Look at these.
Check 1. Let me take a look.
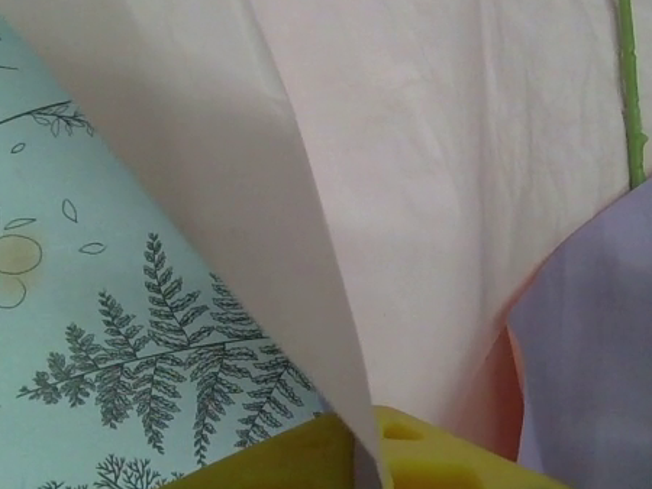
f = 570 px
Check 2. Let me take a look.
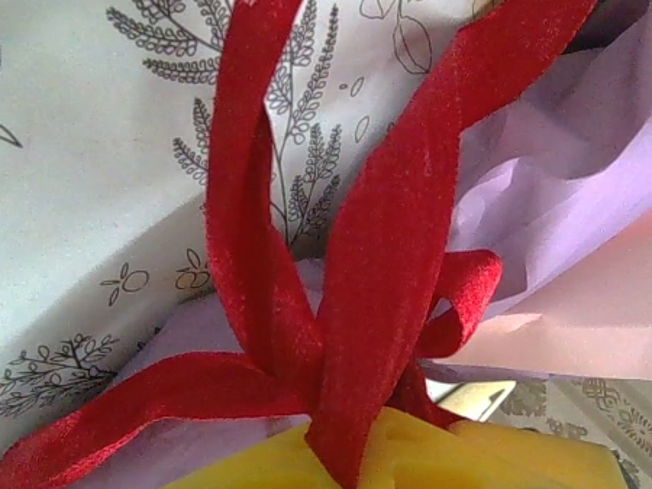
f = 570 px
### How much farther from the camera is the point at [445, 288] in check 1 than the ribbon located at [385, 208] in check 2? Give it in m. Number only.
0.119

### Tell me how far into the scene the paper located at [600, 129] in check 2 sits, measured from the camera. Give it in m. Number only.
0.106

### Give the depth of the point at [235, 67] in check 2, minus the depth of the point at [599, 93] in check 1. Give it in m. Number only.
-0.140

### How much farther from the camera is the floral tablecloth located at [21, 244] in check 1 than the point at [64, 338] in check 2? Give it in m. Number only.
0.044

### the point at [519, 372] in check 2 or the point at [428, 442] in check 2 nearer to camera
point at [428, 442] in check 2

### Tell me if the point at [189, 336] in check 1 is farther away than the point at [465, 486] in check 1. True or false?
true

